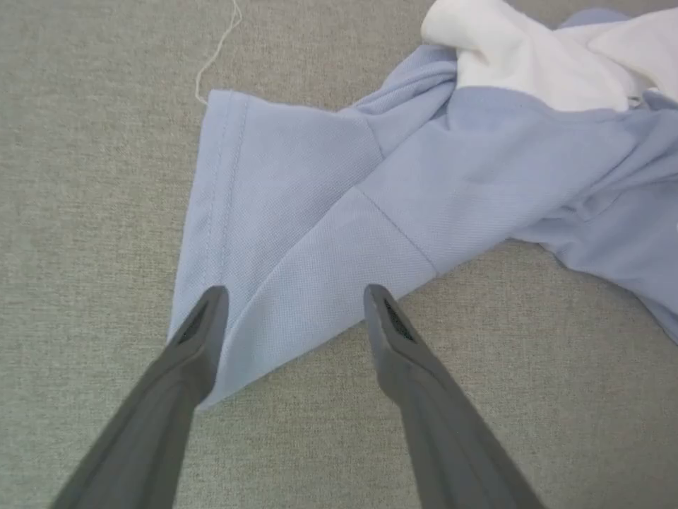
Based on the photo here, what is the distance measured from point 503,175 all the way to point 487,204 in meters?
0.01

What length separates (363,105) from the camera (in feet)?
0.54

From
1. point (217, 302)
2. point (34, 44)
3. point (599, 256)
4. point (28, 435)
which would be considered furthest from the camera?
point (599, 256)

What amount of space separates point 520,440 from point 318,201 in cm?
15.9

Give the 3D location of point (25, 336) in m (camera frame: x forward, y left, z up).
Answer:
(0.126, 0.126, -0.033)

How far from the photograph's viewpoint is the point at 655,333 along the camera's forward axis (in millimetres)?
214

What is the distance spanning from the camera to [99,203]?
0.14 m

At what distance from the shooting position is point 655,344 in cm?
21.4

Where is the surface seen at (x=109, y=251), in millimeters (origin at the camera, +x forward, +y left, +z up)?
(140, 98, 1)

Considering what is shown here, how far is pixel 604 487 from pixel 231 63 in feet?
0.99

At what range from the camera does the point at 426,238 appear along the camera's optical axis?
14.1 centimetres

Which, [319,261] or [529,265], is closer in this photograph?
[319,261]

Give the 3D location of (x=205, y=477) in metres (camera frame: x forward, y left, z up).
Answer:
(0.139, 0.055, -0.092)

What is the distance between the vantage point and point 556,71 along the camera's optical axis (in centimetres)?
16.1

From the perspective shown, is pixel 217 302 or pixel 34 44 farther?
pixel 34 44

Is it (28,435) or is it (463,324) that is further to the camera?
(463,324)

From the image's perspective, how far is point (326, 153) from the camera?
0.494 feet

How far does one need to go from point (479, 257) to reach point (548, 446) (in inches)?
4.13

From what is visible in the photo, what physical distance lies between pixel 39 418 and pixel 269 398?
90 millimetres

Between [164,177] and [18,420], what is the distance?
4.45 inches

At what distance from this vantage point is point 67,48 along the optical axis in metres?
0.15

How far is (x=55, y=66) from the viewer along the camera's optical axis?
0.491 ft

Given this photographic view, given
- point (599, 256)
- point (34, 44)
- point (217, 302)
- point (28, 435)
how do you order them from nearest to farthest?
point (217, 302) < point (28, 435) < point (34, 44) < point (599, 256)
